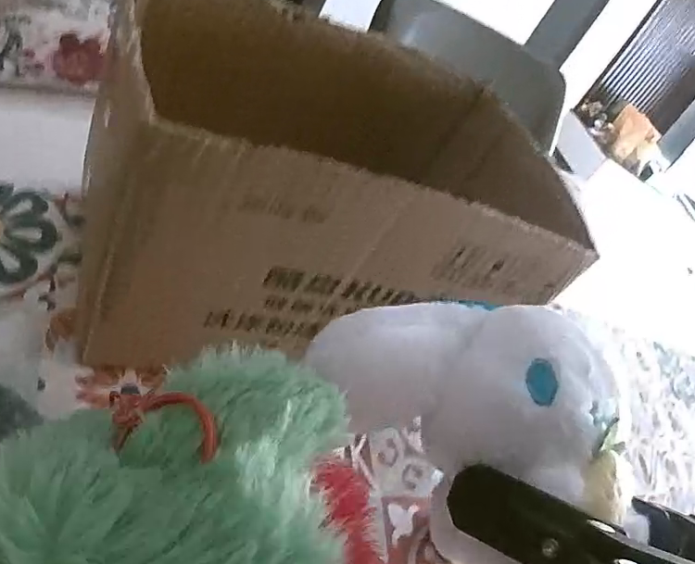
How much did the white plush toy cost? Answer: I can't tell from the photo.
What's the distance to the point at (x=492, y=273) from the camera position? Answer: That's 11 inches.
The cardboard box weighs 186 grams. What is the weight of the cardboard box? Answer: 186 grams.
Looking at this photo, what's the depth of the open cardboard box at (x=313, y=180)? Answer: It's about 8 inches away.
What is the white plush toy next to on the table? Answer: The white plush toy is next to a fluffy green item and in front of a cardboard box.
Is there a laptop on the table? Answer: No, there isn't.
